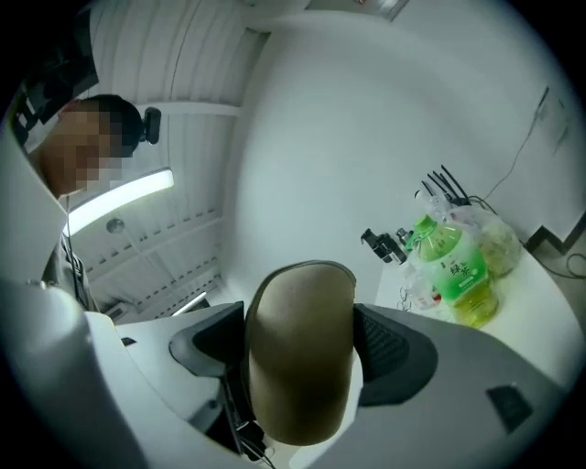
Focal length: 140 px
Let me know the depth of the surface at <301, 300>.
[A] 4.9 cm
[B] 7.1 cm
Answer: B
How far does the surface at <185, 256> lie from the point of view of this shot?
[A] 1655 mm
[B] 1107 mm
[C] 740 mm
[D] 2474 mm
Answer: D
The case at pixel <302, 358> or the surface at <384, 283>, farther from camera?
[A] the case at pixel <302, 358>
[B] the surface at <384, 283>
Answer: B
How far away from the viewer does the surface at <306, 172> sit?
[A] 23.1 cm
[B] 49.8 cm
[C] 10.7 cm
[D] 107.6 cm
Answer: D
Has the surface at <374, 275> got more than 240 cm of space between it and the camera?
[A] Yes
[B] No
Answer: B
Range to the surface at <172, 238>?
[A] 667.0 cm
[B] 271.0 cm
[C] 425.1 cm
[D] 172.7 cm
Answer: D
